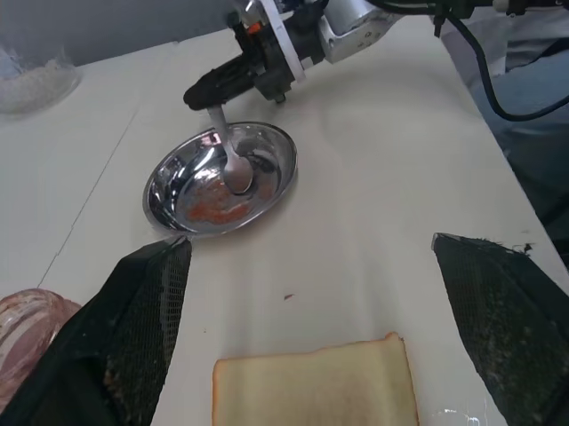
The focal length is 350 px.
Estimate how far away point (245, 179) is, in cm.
31.0
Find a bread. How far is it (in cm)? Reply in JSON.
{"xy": [356, 383], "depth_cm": 17.7}
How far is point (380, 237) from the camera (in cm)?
24.4
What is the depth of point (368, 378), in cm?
17.8
